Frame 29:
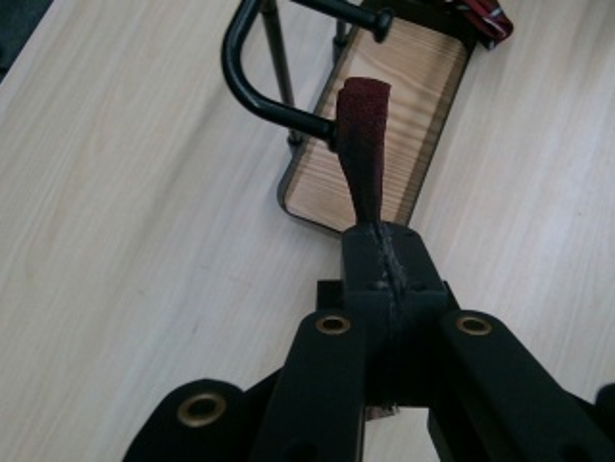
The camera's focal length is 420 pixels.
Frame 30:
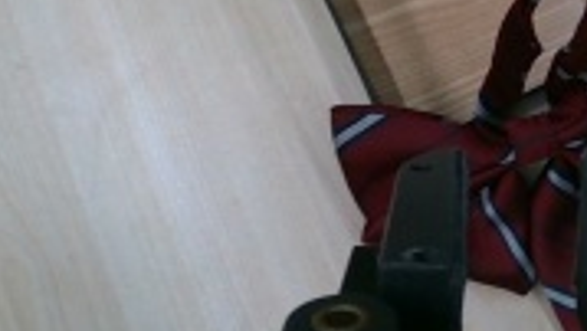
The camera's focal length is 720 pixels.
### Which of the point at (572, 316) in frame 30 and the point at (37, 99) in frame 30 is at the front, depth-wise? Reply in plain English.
I'd say the point at (572, 316) in frame 30.

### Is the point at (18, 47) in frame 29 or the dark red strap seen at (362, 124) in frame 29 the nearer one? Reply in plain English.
That would be the dark red strap seen at (362, 124) in frame 29.

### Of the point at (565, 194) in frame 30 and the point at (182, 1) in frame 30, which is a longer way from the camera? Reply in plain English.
The point at (182, 1) in frame 30 sits farther back.

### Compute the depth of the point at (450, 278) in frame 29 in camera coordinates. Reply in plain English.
The depth is 12.3 inches.

